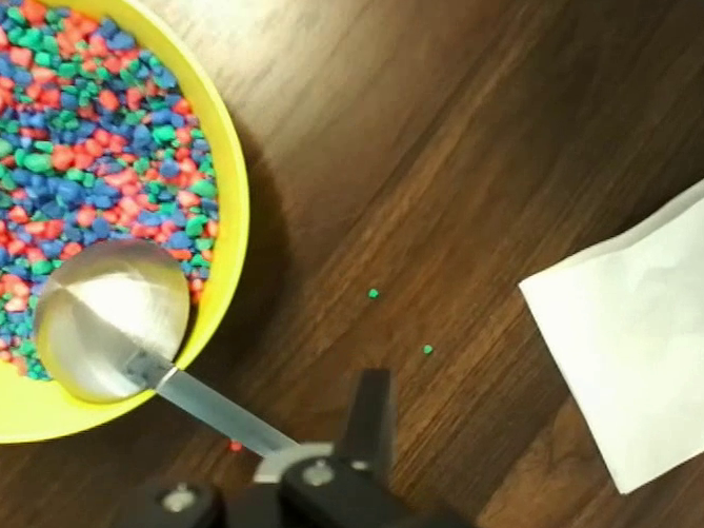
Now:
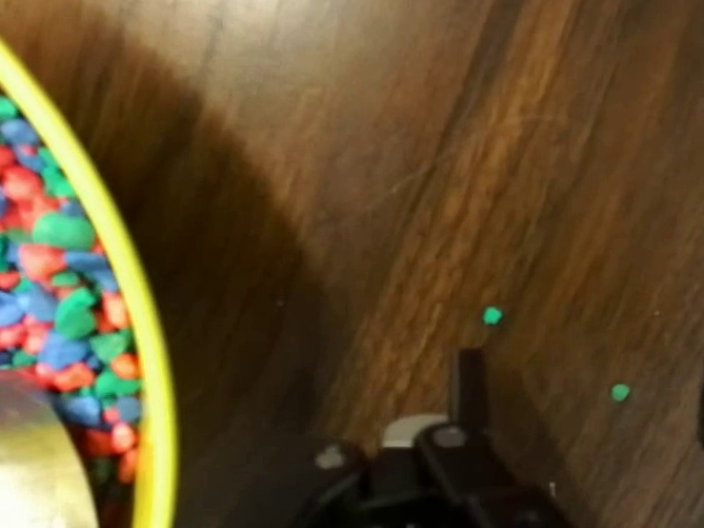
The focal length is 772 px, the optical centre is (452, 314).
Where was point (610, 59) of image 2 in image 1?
[455, 186]
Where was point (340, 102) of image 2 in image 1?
[327, 172]
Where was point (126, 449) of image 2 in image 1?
[198, 290]
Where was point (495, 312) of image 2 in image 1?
[375, 292]
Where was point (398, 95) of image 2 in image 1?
[355, 176]
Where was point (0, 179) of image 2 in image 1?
[179, 161]
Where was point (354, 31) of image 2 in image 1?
[342, 142]
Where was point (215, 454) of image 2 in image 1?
hidden
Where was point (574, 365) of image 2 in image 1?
[408, 329]
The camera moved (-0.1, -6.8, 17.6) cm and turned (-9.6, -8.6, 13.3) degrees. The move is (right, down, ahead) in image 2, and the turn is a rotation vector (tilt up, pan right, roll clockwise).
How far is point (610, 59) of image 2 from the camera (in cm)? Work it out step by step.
Same point in image 1: (455, 186)
Lens distortion: small
Without the rotation = (455, 186) rotated by (9.6, 8.6, -13.3) degrees = (527, 36)
Parallax in x = 527 - 610 = -83 px
Pixels from centre = 527 - 452 = 75 px
Depth = (focal length * move right - pixels from centre * move ahead) / parallax = (772 * (-0.1) - 75 * 17.6) / (-83) = (-77.2 - 1320) / (-83) = -1397.2 / (-83) = 16.8 cm
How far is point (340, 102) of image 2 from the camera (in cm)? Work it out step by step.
Same point in image 1: (327, 172)
Lens distortion: small
Without the rotation = (327, 172) rotated by (9.6, 8.6, -13.3) degrees = (395, 58)
Parallax in x = 395 - 340 = 55 px
Pixels from centre = 395 - 452 = -57 px
Depth = (focal length * move right - pixels from centre * move ahead) / parallax = (772 * (-0.1) - (-57) * 17.6) / 55 = (-77.2 - (-1003.2)) / 55 = 926 / 55 = 16.8 cm
